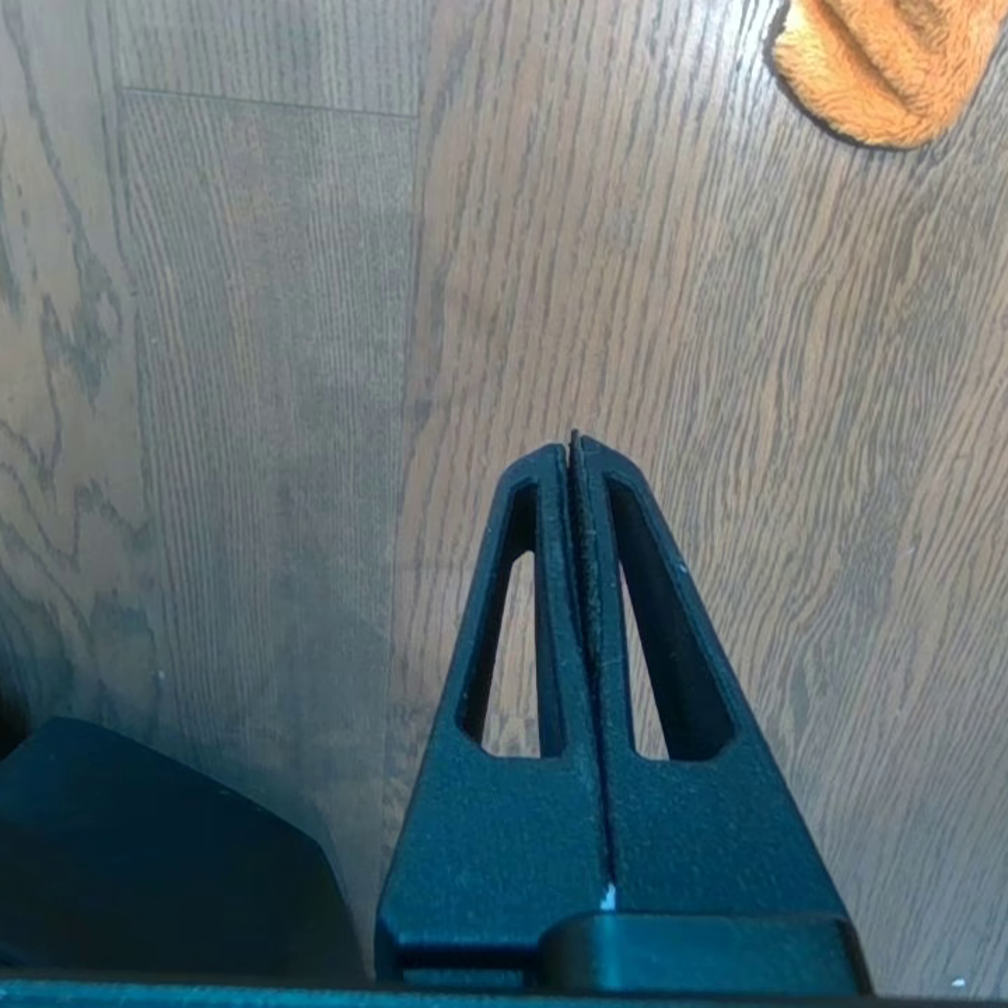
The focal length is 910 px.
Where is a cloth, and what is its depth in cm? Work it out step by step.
Location: (886, 63)
Edges: (776, 74), (983, 74)
Apparent size = 983 − 776 = 207 px
Physical size ≈ 7.3 cm
Depth = focal length × physical size / apparent size = 910 × 7.3 / 207 = 32.1 cm
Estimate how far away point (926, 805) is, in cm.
52.8
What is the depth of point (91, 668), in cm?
51.1
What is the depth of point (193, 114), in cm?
37.9
